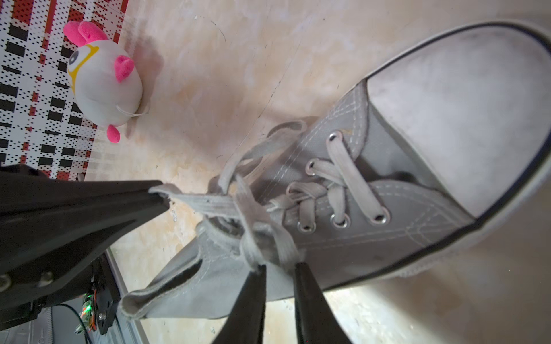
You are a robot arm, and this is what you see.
Give the along-axis distance from the fingertip plane to the pink-striped plush toy.
a. 0.240 m b. 1.363 m c. 0.428 m d. 0.764 m
Answer: a.
Looking at the image, how far left or right of the fingertips is the pink-striped plush toy?
a. left: 0.253 m b. right: 0.253 m
Answer: a.
How far are the pincers' tips from the grey canvas sneaker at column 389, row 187?
a. 0.066 m b. 0.094 m
Answer: a.
